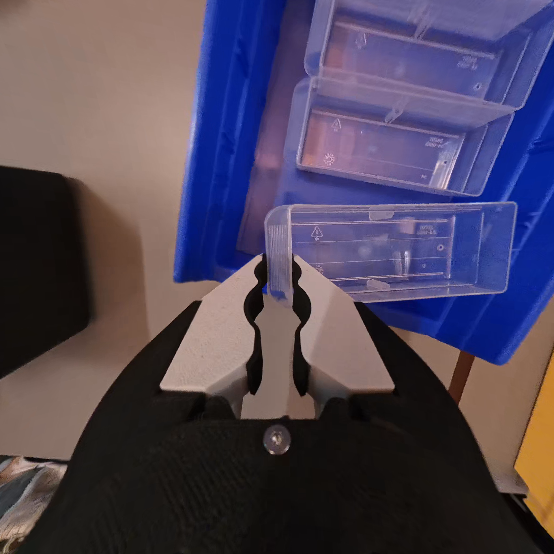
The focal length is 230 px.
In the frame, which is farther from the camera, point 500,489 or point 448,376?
point 500,489

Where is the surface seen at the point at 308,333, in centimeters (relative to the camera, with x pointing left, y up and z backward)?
(-1.1, -1.9, -8.0)

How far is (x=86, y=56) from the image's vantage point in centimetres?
19.8

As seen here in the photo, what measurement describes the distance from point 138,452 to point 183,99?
0.829 ft

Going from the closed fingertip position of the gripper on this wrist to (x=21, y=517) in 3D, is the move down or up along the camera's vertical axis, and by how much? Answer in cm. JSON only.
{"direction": "down", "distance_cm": 37.4}

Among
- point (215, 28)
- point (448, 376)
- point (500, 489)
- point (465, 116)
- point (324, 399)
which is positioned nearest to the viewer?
point (324, 399)

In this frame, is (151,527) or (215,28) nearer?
(151,527)

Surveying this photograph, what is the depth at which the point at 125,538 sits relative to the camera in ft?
0.123

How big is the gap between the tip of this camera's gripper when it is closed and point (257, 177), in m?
0.104

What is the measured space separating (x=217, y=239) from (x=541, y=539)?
65.6cm

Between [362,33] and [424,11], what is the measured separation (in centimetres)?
4.2

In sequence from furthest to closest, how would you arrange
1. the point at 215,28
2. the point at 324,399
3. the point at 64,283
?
the point at 64,283, the point at 215,28, the point at 324,399

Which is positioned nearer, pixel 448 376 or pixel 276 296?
pixel 276 296

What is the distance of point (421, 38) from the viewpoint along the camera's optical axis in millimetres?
180

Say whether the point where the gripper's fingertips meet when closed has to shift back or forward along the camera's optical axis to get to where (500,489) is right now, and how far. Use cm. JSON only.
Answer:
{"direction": "forward", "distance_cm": 17.0}

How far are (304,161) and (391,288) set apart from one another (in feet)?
0.441

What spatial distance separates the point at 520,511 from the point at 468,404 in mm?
284

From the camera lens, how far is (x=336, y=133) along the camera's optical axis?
204 millimetres

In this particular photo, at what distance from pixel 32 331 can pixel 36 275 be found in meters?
0.049

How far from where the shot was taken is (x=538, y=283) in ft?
0.440

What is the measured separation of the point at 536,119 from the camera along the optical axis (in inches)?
6.02

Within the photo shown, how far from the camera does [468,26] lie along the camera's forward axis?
0.553ft

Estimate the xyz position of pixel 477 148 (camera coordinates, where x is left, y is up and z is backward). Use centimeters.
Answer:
(-15.6, 10.0, -18.1)

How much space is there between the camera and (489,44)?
17.7cm

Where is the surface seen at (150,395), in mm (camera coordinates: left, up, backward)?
(33, -31, -61)

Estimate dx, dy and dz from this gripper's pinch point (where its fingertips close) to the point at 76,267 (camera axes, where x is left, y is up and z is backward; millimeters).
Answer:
(206, -4, -86)

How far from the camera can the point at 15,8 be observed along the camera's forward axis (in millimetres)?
191
